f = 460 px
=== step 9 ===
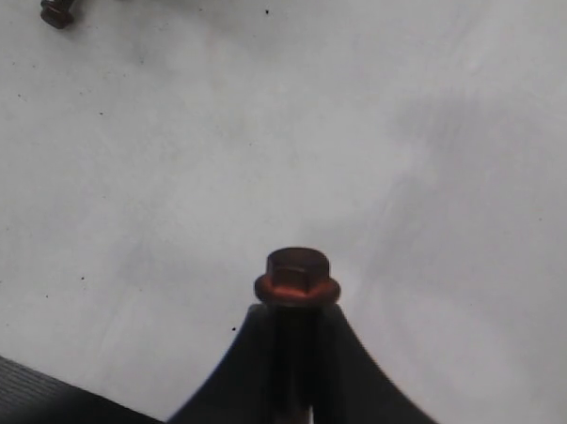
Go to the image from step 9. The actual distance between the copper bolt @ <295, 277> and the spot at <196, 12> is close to 273 millimetres.
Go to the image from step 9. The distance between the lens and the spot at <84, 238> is 303 millimetres.
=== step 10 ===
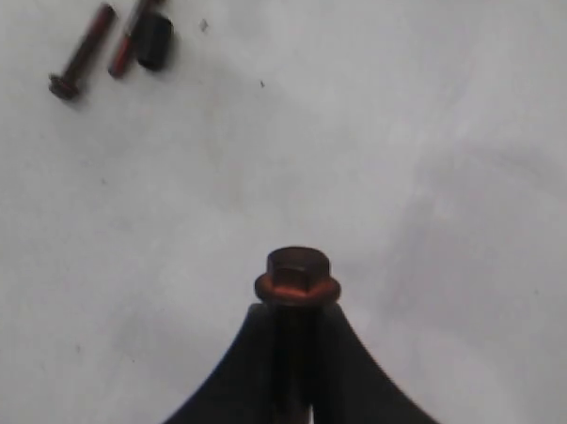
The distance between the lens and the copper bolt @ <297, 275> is 100 millimetres.
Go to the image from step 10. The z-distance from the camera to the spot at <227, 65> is 354 millimetres.
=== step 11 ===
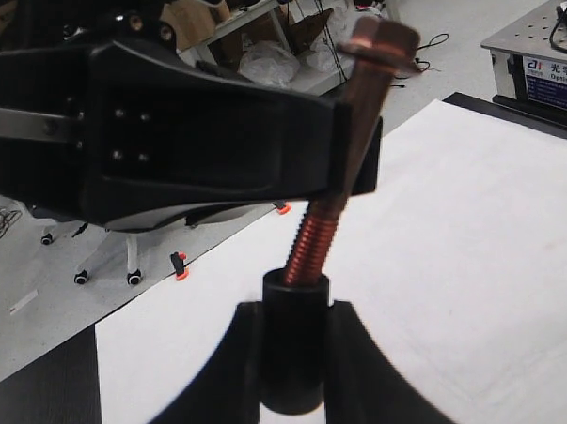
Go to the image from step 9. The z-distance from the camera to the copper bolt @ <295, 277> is 97 millimetres.
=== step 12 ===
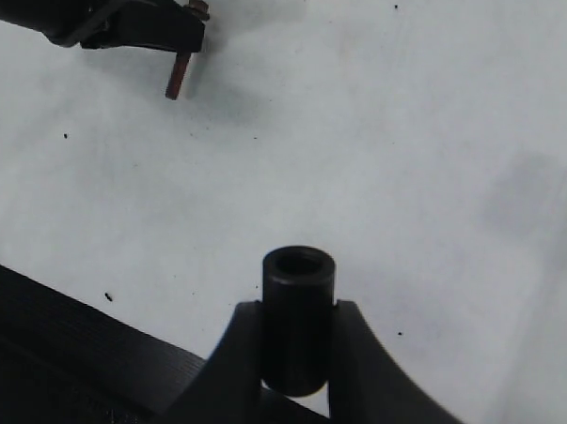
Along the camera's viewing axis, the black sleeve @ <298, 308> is 104 millimetres out.
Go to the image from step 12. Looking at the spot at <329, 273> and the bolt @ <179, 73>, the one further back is the bolt @ <179, 73>.
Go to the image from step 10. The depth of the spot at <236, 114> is 348 millimetres.
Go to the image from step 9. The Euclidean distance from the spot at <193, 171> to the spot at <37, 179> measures 97 millimetres.
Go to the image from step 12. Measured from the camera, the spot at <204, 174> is 345 millimetres away.
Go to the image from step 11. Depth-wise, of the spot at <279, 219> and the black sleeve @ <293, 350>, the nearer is the black sleeve @ <293, 350>.
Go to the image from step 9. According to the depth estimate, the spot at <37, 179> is 302 millimetres from the camera.
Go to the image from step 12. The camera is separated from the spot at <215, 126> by 345 millimetres.
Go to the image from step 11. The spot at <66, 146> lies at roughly 123 millimetres from the camera.
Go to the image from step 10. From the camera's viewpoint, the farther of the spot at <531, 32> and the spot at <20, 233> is the spot at <531, 32>.
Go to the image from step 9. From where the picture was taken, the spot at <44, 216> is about 301 millimetres away.
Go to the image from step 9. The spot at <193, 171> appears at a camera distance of 311 millimetres.
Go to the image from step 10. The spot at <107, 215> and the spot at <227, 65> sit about 143 millimetres from each other.
